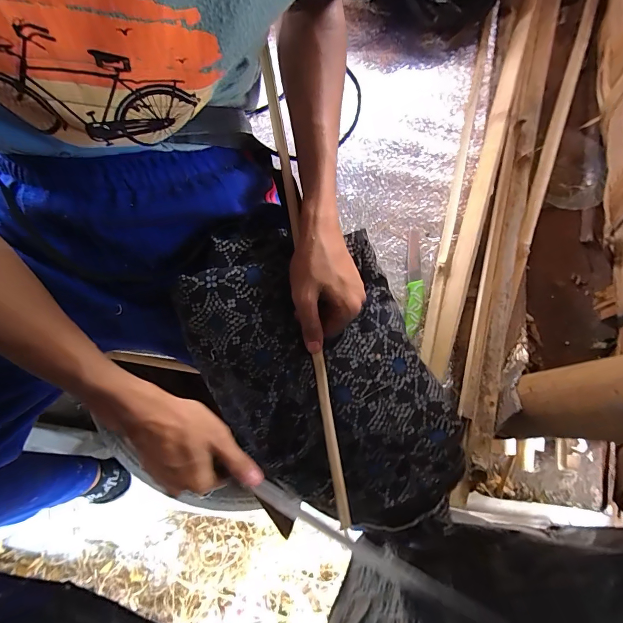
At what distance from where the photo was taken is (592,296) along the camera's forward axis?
0.568m

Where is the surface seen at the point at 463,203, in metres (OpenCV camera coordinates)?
(0.238, -0.168, 0.566)

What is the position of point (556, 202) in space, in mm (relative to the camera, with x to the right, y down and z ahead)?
(399, -178, 588)

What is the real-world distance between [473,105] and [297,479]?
2.113 ft

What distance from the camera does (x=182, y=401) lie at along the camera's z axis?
341 millimetres

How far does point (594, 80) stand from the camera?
2.003 ft

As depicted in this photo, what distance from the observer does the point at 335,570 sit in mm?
937

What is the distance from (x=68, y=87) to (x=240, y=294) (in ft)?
0.651

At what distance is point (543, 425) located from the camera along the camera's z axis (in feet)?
1.402

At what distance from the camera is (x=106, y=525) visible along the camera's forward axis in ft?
3.037

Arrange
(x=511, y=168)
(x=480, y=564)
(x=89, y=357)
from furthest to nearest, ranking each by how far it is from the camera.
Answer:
(x=511, y=168) → (x=480, y=564) → (x=89, y=357)

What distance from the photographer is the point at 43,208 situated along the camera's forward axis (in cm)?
33.3

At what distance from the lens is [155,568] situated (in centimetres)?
90.0

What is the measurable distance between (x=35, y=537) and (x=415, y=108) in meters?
1.303

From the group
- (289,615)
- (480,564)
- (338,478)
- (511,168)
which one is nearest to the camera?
(338,478)

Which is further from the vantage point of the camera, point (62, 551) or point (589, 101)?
point (62, 551)

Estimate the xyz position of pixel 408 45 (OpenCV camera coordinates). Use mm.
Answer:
(167, -460, 625)

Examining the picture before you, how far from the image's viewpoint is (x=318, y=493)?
15.39 inches

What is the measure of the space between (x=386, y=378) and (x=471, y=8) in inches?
27.31

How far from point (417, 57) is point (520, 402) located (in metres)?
0.580

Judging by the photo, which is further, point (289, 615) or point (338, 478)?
point (289, 615)

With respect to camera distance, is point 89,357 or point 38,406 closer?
point 89,357

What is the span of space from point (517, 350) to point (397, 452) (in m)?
0.279
